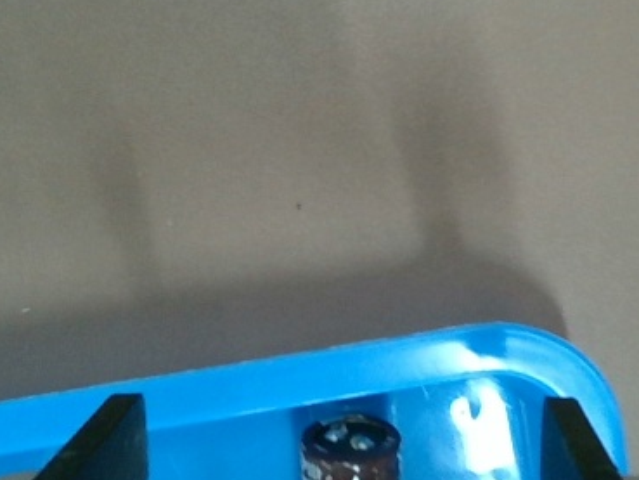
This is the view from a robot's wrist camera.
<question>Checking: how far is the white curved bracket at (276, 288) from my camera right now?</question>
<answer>This photo doesn't show any white curved bracket.</answer>
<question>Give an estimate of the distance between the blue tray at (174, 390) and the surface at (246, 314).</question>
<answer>about 37 mm</answer>
